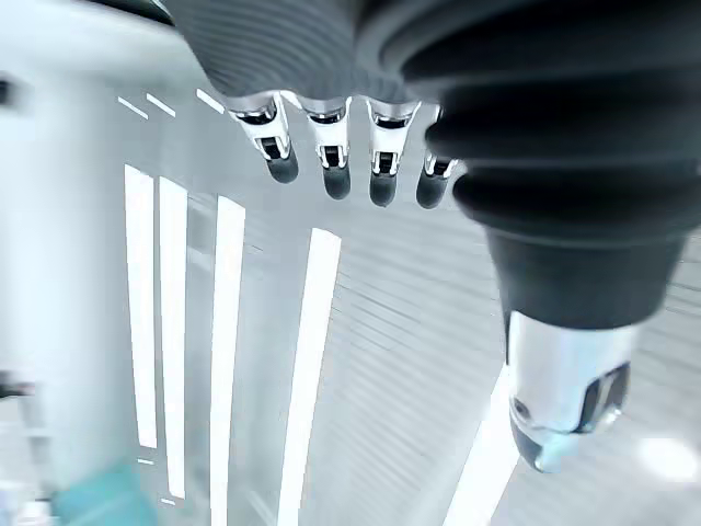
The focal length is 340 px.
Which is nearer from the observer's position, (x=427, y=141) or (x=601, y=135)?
(x=601, y=135)

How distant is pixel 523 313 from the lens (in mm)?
71

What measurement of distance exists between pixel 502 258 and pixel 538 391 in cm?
2.9

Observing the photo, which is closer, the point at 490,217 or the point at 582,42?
the point at 582,42

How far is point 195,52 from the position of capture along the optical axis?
0.077 meters

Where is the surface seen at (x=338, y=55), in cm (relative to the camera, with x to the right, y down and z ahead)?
(-0.4, -4.7, 7.1)

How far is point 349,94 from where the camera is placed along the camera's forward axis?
8.7 centimetres

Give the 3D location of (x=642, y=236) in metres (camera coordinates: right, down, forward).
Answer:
(0.040, -0.006, 0.048)

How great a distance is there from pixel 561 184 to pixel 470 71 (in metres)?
0.022

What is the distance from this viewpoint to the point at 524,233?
6.1 cm

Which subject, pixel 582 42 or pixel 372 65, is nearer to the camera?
pixel 582 42

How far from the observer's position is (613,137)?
0.140 feet

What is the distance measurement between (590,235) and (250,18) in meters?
0.068

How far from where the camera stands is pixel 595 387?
6.8 cm

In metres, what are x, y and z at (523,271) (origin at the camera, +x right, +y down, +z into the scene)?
(0.032, -0.002, 0.067)

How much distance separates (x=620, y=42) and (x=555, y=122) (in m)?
0.010

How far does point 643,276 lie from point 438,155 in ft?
0.134

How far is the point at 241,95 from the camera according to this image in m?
0.085

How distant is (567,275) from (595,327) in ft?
0.039

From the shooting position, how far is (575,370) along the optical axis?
0.068 m

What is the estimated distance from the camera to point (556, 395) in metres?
0.070
